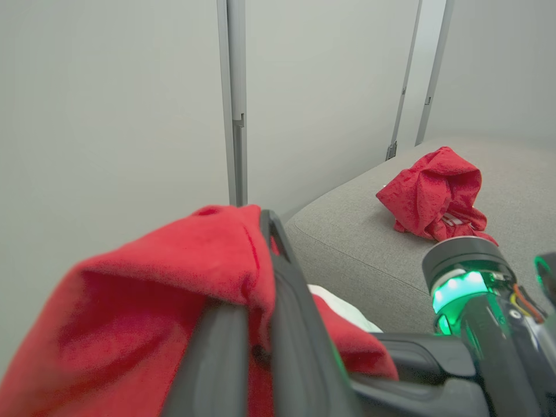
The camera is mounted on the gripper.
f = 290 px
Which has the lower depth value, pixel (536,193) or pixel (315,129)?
pixel (536,193)

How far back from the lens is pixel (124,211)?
~20.7 in

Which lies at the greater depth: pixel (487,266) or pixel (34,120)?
pixel (34,120)

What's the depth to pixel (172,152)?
~22.2 in

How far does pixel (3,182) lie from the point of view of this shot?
~14.6 in

